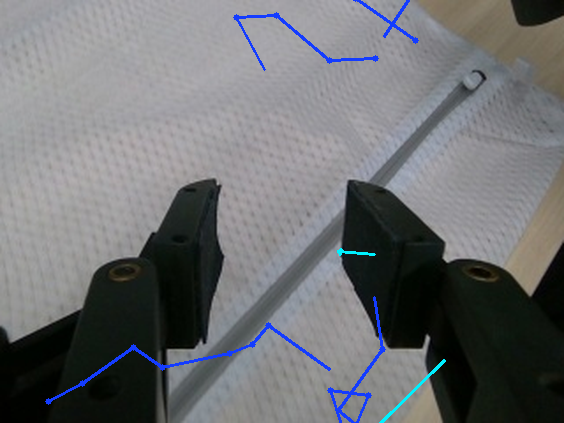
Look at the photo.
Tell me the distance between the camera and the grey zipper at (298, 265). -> 209 millimetres
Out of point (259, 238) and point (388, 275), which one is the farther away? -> point (259, 238)
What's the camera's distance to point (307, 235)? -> 216 millimetres
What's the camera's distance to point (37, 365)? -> 65 millimetres
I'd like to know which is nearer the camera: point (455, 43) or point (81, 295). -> point (81, 295)
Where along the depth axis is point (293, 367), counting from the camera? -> 189 millimetres
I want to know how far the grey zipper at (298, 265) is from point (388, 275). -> 125 millimetres
